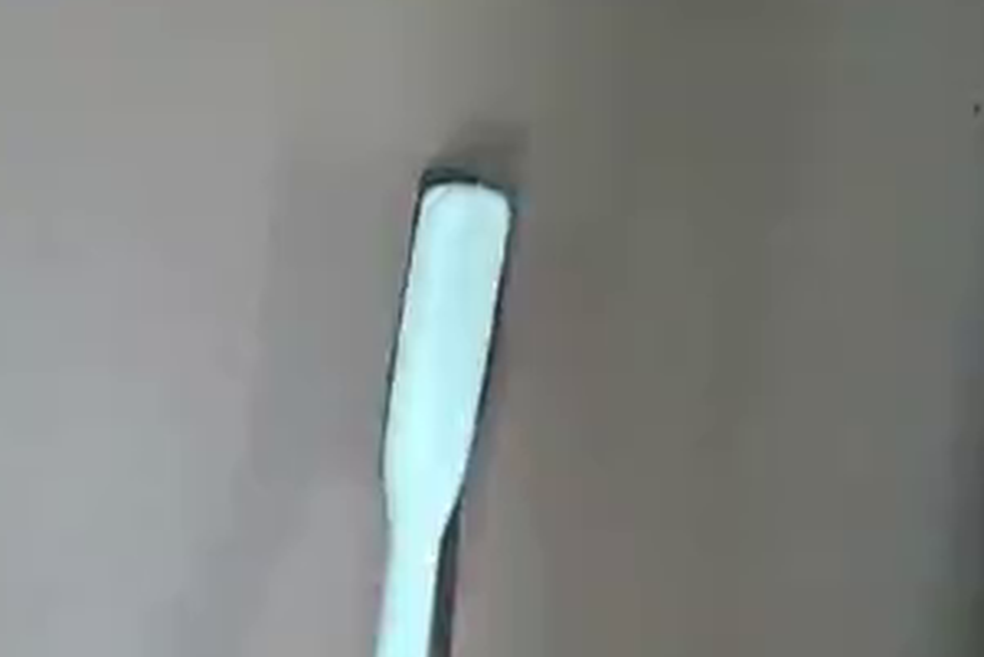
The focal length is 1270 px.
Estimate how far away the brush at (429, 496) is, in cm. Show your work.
Actual size ≈ 3.6 cm
Edge pixels: (382, 490), (463, 501)
Apparent size = √((463 − 382)² + (501 − 490)²) = 82 px
Distance from the camera = focal length × actual size ÷ apparent size = 1270 × 3.6 ÷ 82 = 55.8 cm
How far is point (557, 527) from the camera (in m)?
0.612
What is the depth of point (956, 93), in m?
0.568
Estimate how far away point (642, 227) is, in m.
0.581
